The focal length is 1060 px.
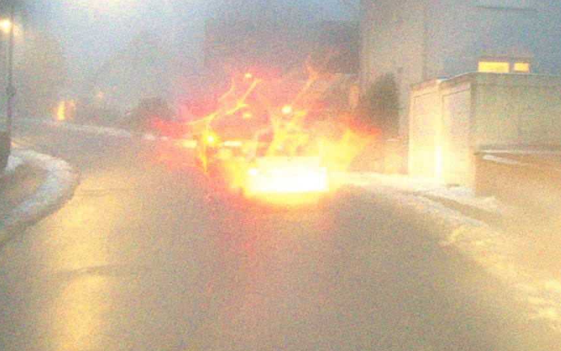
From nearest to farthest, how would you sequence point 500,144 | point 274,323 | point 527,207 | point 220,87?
point 274,323, point 527,207, point 500,144, point 220,87

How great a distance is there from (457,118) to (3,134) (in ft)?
37.1

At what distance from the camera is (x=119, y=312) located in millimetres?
8870

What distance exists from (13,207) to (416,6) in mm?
17597

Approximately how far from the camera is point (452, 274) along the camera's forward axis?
10.7 metres

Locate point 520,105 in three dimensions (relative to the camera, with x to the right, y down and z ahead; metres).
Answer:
(5.29, -1.47, 22.94)

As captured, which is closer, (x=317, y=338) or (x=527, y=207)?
(x=317, y=338)

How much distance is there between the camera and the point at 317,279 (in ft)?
34.6

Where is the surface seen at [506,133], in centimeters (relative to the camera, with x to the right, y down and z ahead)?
(497, -86, 2291)

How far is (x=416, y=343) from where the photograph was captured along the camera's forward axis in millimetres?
7513

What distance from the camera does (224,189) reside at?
18.8m

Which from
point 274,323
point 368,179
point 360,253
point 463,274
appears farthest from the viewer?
point 368,179

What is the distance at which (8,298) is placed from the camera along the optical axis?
378 inches

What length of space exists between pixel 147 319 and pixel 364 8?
36084mm

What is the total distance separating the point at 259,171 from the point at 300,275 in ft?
25.8

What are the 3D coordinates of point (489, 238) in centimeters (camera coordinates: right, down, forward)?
(252, 72, 1266)

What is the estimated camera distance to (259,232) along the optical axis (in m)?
15.1

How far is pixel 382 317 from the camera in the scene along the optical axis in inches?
334

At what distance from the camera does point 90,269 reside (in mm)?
11579

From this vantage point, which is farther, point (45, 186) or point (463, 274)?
point (45, 186)

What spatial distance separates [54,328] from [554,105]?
55.4 feet

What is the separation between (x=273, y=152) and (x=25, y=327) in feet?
34.5

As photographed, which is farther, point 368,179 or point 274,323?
point 368,179
